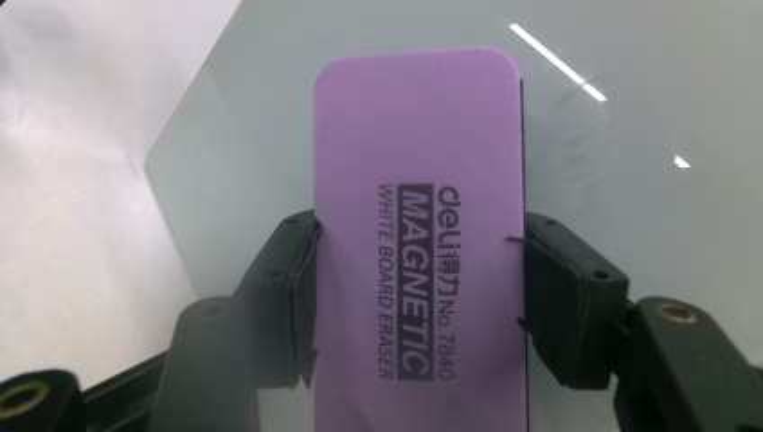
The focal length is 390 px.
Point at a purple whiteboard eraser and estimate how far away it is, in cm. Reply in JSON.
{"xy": [420, 198], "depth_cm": 8.2}
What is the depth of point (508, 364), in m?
0.077
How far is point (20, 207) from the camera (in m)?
0.183
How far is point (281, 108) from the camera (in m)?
0.163
